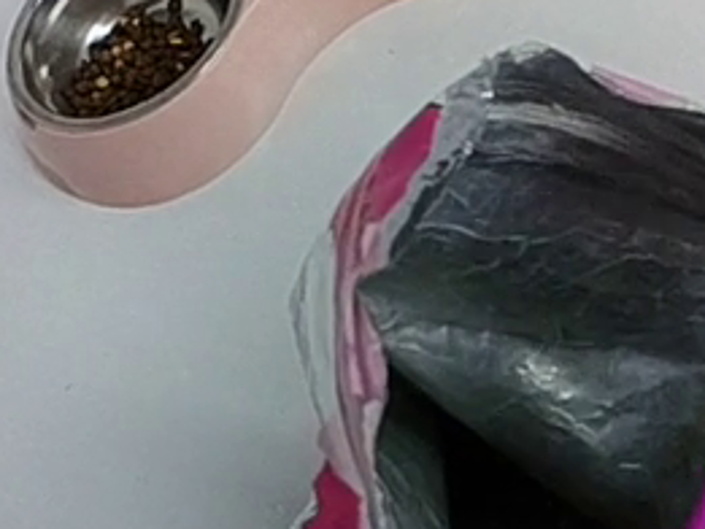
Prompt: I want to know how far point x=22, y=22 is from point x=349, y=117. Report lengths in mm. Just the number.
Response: 186

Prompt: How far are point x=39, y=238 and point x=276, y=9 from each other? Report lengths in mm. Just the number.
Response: 172

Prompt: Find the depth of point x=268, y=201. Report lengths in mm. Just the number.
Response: 444

